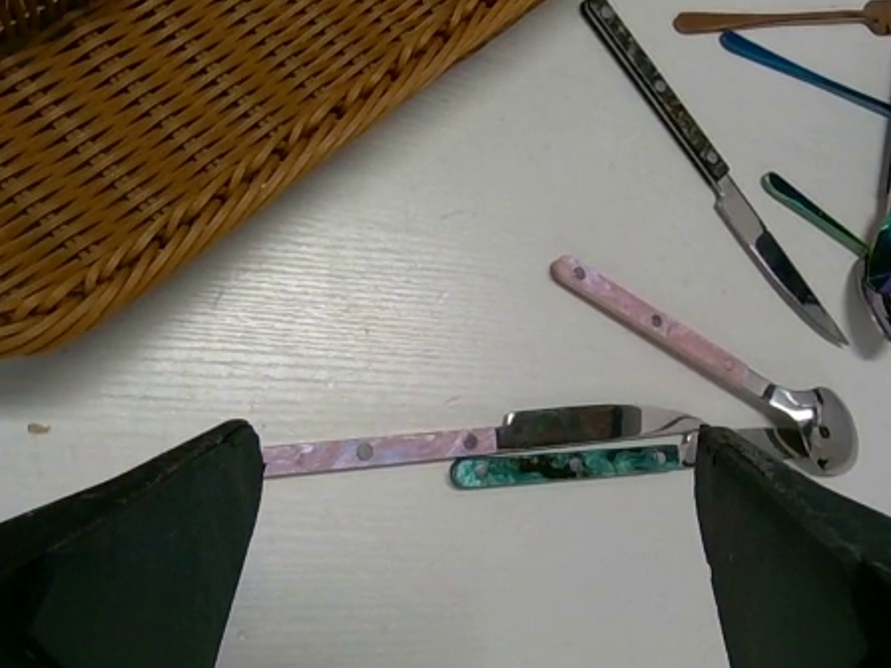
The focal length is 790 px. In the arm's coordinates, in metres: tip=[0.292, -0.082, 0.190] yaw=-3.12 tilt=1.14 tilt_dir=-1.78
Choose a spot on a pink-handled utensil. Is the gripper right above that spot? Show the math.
Pink-handled utensil: pixel (359, 453)
Spot straight below the gripper: (291, 473)
Gap right in the picture ≈ 0.026 m
Gap up in the picture ≈ 0.008 m
Picture right, in the arm's axes = (cos(yaw), sin(yaw)) = (cos(-3.12), sin(-3.12)) = (-1.000, -0.022)
Picture up, in the arm's axes = (-sin(yaw), cos(yaw)) = (0.022, -1.000)
Move = gap right * picture right + gap up * picture up = 0.026 * (-1.000, -0.022) + 0.008 * (0.022, -1.000) = (-0.026, -0.009) m
New position = tip + move = (0.292, -0.082) + (-0.026, -0.009) = (0.266, -0.091) m
Length of the move = sqrt((-0.026)^2 + (-0.009)^2) = 0.028 m
Lined up (within 0.02 m)? 0.028 >= 0.02, so no
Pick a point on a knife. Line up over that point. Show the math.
Knife: pixel (708, 166)
Spot straight below the gripper: (291, 473)
Gap right in the picture ≈ 0.203 m
Gap up in the picture ≈ 0.163 m
Picture right, in the arm's axes = (cos(yaw), sin(yaw)) = (cos(-3.12), sin(-3.12)) = (-1.000, -0.022)
Picture up, in the arm's axes = (-sin(yaw), cos(yaw)) = (0.022, -1.000)
Move = gap right * picture right + gap up * picture up = 0.203 * (-1.000, -0.022) + 0.163 * (0.022, -1.000) = (-0.199, -0.167) m
New position = tip + move = (0.292, -0.082) + (-0.199, -0.167) = (0.093, -0.249) m
Length of the move = sqrt((-0.199)^2 + (-0.167)^2) = 0.260 m
Lined up to begin with (within 0.02 m)? 0.260 >= 0.02, so no
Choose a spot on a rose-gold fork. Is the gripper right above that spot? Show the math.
Rose-gold fork: pixel (798, 16)
Spot straight below the gripper: (291, 473)
Gap right in the picture ≈ 0.276 m
Gap up in the picture ≈ 0.272 m
Picture right, in the arm's axes = (cos(yaw), sin(yaw)) = (cos(-3.12), sin(-3.12)) = (-1.000, -0.022)
Picture up, in the arm's axes = (-sin(yaw), cos(yaw)) = (0.022, -1.000)
Move = gap right * picture right + gap up * picture up = 0.276 * (-1.000, -0.022) + 0.272 * (0.022, -1.000) = (-0.270, -0.278) m
New position = tip + move = (0.292, -0.082) + (-0.270, -0.278) = (0.022, -0.360) m
Length of the move = sqrt((-0.270)^2 + (-0.278)^2) = 0.388 m
Lined up (within 0.02 m)? 0.388 >= 0.02, so no
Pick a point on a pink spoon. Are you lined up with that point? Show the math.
Pink spoon: pixel (678, 335)
Spot straight below the gripper: (291, 473)
Gap right in the picture ≈ 0.181 m
Gap up in the picture ≈ 0.070 m
Picture right, in the arm's axes = (cos(yaw), sin(yaw)) = (cos(-3.12), sin(-3.12)) = (-1.000, -0.022)
Picture up, in the arm's axes = (-sin(yaw), cos(yaw)) = (0.022, -1.000)
Move = gap right * picture right + gap up * picture up = 0.181 * (-1.000, -0.022) + 0.070 * (0.022, -1.000) = (-0.179, -0.074) m
New position = tip + move = (0.292, -0.082) + (-0.179, -0.074) = (0.113, -0.156) m
Length of the move = sqrt((-0.179)^2 + (-0.074)^2) = 0.194 m
Lined up (within 0.02 m)? 0.194 >= 0.02, so no
